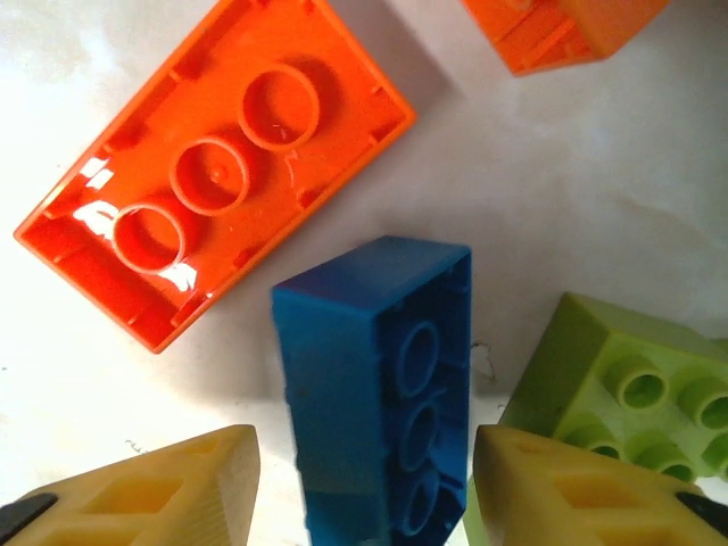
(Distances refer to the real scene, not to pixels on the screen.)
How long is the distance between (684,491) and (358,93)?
0.252ft

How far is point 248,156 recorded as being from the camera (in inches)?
2.90

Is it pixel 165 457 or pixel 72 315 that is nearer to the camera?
pixel 165 457

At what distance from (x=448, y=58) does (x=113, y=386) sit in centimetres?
10.0

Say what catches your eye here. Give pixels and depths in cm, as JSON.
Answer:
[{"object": "upturned orange brick", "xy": [216, 165], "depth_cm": 7.6}, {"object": "tipped blue brick", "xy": [381, 364], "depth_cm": 6.5}, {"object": "lime green brick", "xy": [620, 387], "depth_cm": 7.9}]

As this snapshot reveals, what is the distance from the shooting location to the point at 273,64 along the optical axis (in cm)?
6.8

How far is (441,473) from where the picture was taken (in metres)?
0.088

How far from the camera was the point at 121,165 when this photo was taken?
78mm

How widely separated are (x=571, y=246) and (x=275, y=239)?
0.198ft

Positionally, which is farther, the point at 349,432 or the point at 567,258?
the point at 567,258

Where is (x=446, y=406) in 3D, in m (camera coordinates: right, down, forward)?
(0.015, 0.024, 0.083)

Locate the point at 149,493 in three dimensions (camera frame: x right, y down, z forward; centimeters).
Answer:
(-3.4, 3.5, 7.1)

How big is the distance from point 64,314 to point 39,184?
0.028m

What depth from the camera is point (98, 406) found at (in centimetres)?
10.4

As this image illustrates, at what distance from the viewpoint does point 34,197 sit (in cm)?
8.6

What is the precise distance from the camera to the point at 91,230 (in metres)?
0.082

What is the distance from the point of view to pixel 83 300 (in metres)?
0.095
